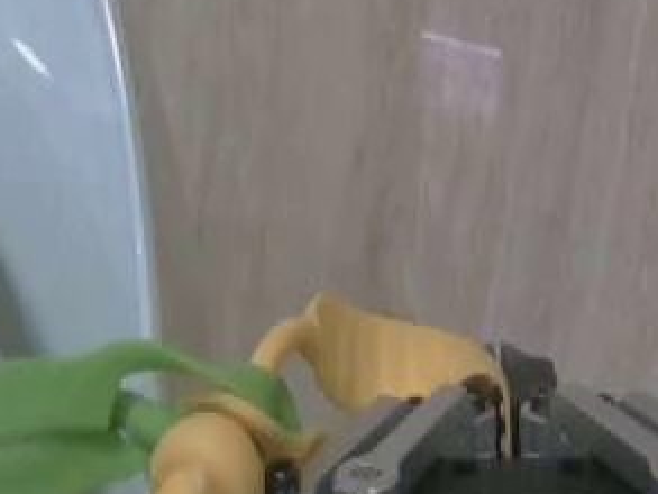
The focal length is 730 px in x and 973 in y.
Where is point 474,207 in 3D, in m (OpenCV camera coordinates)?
(0.089, -0.018, 0.437)

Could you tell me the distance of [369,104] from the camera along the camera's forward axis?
1.430 ft

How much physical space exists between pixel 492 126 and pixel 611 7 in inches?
3.57

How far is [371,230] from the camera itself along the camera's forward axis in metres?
0.447

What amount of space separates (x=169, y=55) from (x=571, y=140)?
243mm

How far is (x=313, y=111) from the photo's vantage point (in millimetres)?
441

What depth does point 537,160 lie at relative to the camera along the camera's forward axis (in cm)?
42.8

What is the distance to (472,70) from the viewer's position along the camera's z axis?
16.75 inches

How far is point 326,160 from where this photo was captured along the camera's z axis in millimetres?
444

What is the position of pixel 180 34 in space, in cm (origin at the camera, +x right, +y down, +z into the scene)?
(-8.5, -9.5, 44.5)

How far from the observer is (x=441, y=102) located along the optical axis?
430mm

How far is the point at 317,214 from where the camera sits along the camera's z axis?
0.450m

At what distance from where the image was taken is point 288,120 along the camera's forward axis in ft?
1.455

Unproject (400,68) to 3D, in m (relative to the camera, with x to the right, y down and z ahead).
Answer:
(0.043, -0.080, 0.430)
